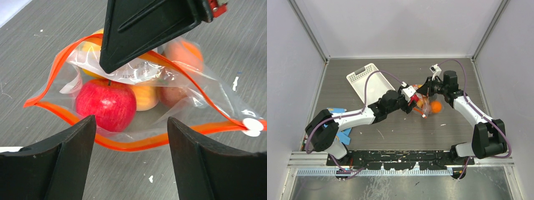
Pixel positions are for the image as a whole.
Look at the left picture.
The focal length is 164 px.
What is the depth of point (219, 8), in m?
0.091
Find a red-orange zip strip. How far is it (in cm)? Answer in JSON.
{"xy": [138, 144], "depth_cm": 18.3}
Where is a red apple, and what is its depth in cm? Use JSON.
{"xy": [106, 104], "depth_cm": 18.5}
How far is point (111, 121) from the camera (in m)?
0.189
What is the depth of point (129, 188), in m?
0.264
